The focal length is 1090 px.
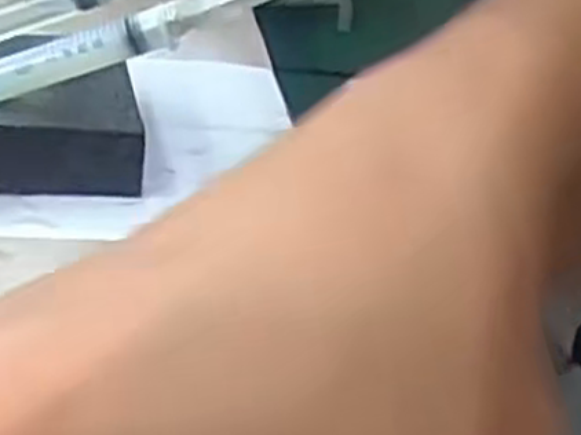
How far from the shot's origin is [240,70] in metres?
0.554

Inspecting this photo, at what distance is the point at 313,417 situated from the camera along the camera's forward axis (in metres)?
0.136

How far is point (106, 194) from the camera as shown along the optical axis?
447 mm

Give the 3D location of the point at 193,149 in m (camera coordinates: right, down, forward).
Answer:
(-0.044, -0.031, 0.491)

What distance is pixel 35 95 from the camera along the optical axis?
44.0 centimetres

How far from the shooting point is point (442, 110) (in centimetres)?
17.0

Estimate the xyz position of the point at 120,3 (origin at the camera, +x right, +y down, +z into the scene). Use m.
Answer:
(-0.075, -0.094, 0.471)

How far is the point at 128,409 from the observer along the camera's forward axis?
126 millimetres

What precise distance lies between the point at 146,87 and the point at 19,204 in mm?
97

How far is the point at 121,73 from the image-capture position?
44.5 cm

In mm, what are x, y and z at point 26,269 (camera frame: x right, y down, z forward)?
(-100, 20, 406)

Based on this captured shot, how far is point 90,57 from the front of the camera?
0.430 m

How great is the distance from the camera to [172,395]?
12.8 cm
